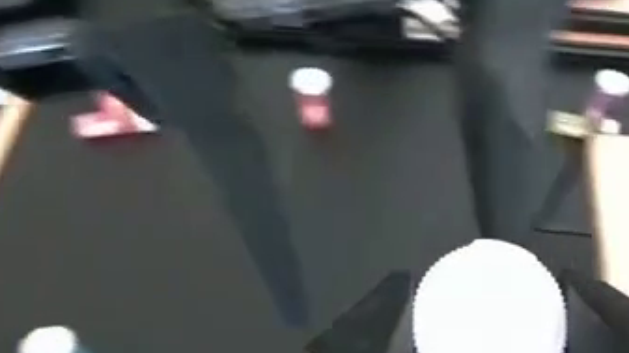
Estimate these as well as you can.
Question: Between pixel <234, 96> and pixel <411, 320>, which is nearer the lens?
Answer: pixel <411, 320>

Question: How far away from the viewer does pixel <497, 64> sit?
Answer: 14.7cm

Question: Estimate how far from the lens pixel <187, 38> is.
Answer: 14.1cm

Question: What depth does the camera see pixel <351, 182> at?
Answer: 57.9cm

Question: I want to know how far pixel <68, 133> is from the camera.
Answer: 62.5cm

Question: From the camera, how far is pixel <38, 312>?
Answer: 52.6cm

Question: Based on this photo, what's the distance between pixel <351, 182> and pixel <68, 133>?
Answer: 27.5cm

